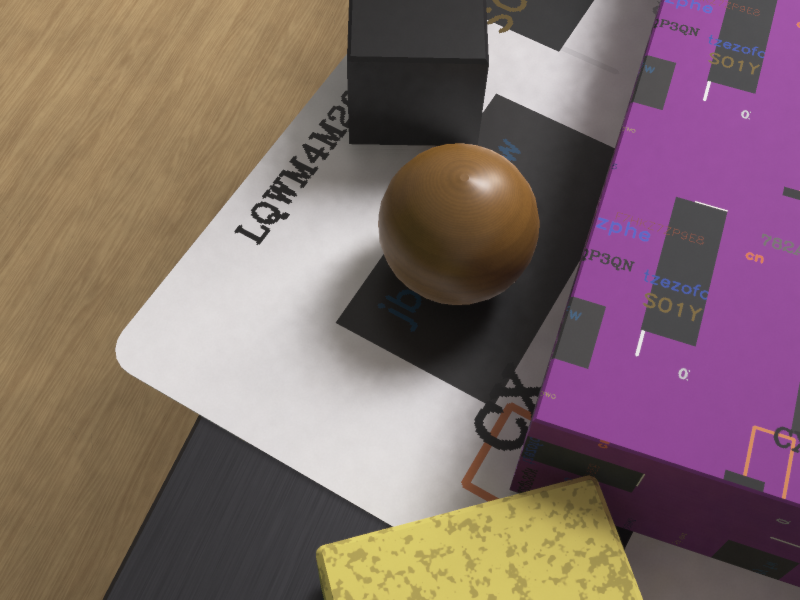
Prompt: I need to know if pixel 732,390 is closer than 20 cm to the camera. Yes or no?
Response: No.

Prompt: Can you measure the cube at 416,71 to the ball at 458,224?
Response: ~7.2 cm.

Prompt: i need the depth for the ball at 458,224
Response: ~35.3 cm.

Prompt: Report the depth value at pixel 613,466.
Response: ~31.8 cm.

Prompt: is pixel 130,183 behind the cube at 416,71 depth-wise
Yes or no?
Response: Yes.

Prompt: distance camera pixel 632,262
Response: ~33.6 cm.

Prompt: Is pixel 489,222 more than 15 cm from where the picture was taken? Yes or no?
Response: Yes.

Prompt: Where along the depth axis is pixel 785,206, counting from the camera?
Response: ~34.8 cm.

